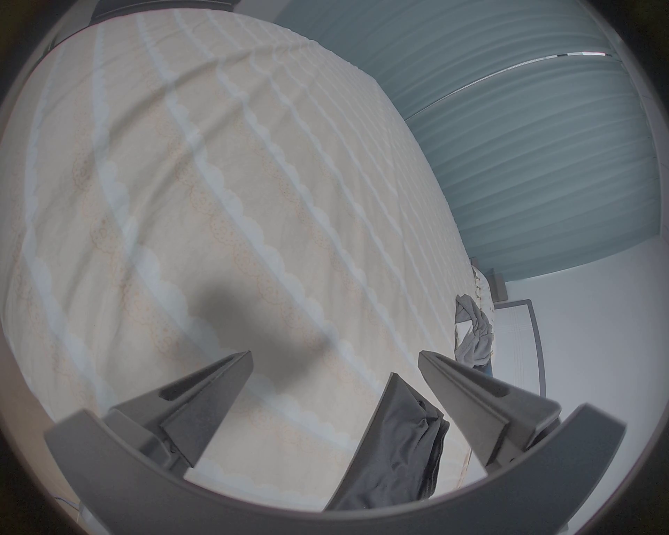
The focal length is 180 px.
farthest of pixel (435, 401) and pixel (485, 216) = pixel (485, 216)
range to pixel (431, 292) (inches) = 15
depth at pixel (227, 138) (inches) = 5
far object pixel (271, 313) vs pixel (184, 331) = pixel (271, 313)
measured distance pixel (435, 401) to pixel (271, 313) (inches) = 17
pixel (441, 195) observed depth (inches) = 36
spatial distance pixel (184, 331) to pixel (227, 138) (inches) = 7
est. distance pixel (441, 195) to pixel (431, 292) (inches) = 32
